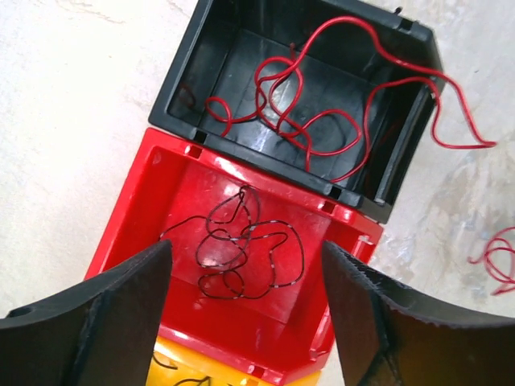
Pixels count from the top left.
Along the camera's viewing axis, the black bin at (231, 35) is 246 millimeters out.
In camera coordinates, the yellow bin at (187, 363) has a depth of 195 millimeters.
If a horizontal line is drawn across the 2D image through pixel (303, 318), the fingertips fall above it.
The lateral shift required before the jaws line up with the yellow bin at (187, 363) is 39 millimeters to the left.
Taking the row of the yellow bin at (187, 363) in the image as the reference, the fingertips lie above it.
